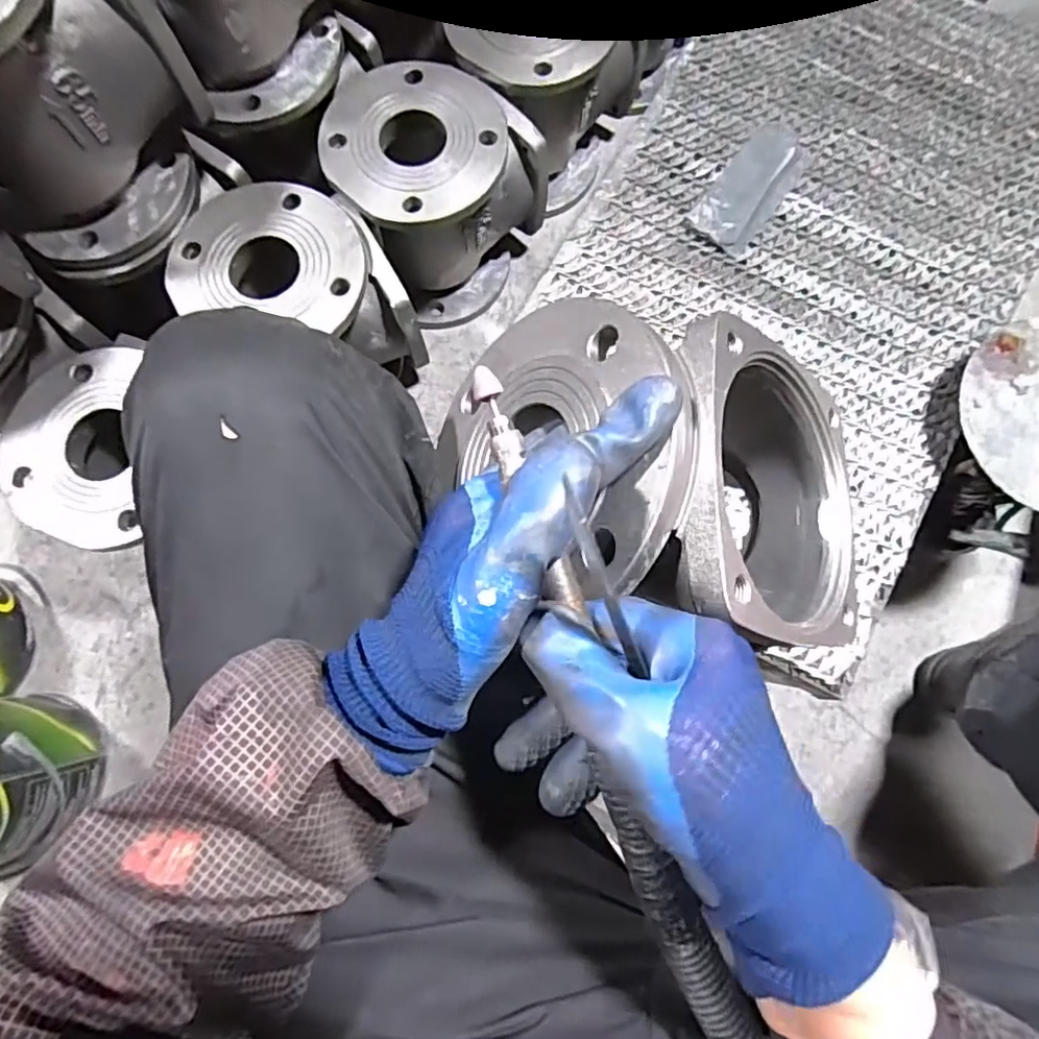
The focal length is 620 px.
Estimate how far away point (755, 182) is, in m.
0.568
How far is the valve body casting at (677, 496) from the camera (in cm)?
33.0
